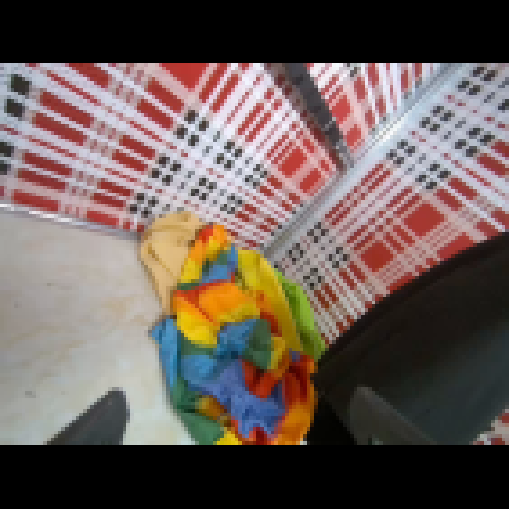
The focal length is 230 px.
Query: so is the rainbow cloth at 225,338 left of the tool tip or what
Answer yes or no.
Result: Yes
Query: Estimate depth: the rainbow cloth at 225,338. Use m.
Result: 0.422
